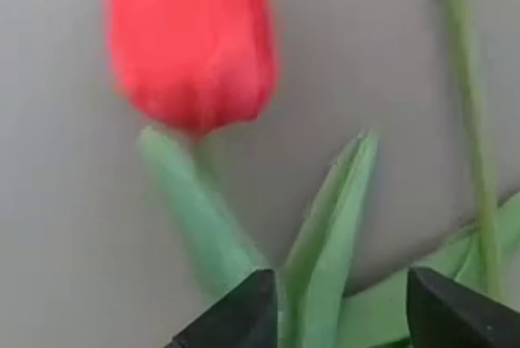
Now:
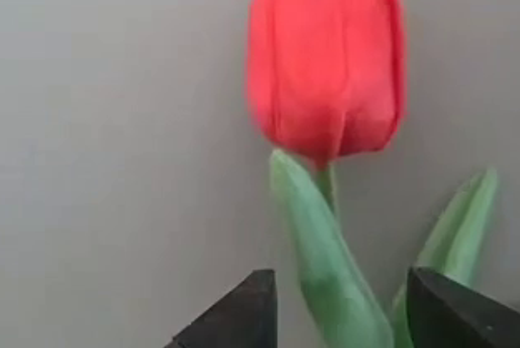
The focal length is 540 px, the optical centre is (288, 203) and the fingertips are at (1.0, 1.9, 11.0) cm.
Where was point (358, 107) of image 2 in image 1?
[227, 79]
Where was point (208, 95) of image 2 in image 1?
[74, 68]
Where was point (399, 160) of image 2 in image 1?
[276, 124]
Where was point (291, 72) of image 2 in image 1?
[155, 45]
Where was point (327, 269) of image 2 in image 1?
[215, 249]
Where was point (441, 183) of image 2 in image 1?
[320, 148]
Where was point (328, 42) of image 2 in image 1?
[190, 14]
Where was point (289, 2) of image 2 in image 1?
out of view
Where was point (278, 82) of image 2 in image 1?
[143, 57]
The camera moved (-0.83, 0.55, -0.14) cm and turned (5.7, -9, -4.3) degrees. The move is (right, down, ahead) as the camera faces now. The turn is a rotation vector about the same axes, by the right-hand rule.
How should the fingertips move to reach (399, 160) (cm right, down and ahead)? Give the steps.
Same point in image 1: (276, 124)
Lens distortion: small
With the camera's turn undone = (276, 124) rotated by (-5.7, 9, 4.3) degrees = (365, 180)
Parallax in x = 365 - 399 = -34 px
Pixels from centre = 365 - 288 = 77 px
Depth = (focal length * move right - pixels from centre * move ahead) / parallax = (540 * (-0.83) - 77 * (-0.14)) / (-34) = (-448.2 - (-10.78)) / (-34) = -437.42 / (-34) = 12.9 cm
Right of the camera = (x - centre x) * depth / focal length = (399 - 288) * 12.9 / 540 = 2.7 cm
Down from the camera = (y - centre y) * depth / focal length = (160 - 203) * 12.9 / 540 = -1.0 cm
From the fingertips = (right, down, depth) - fingertips = (2.7, -1.0, 12.9) - (1.0, 1.9, 11.0) = (1.7, -2.9, 1.9) cm
Would the fingertips close on that exact spot? no
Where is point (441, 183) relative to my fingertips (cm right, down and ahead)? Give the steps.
Same point in image 1: (320, 148)
Lens distortion: small
With the camera's turn undone = (320, 148) rotated by (-5.7, 9, 4.3) degrees = (408, 207)
Parallax in x = 408 - 441 = -33 px
Pixels from centre = 408 - 288 = 120 px
Depth = (focal length * move right - pixels from centre * move ahead) / parallax = (540 * (-0.83) - 120 * (-0.14)) / (-33) = (-448.2 - (-16.8)) / (-33) = -431.4 / (-33) = 13.1 cm
Right of the camera = (x - centre x) * depth / focal length = (441 - 288) * 13.1 / 540 = 3.7 cm
Down from the camera = (y - centre y) * depth / focal length = (183 - 203) * 13.1 / 540 = -0.5 cm
From the fingertips = (right, down, depth) - fingertips = (3.7, -0.5, 13.1) - (1.0, 1.9, 11.0) = (2.7, -2.4, 2.1) cm
Would the fingertips close on that exact spot? no
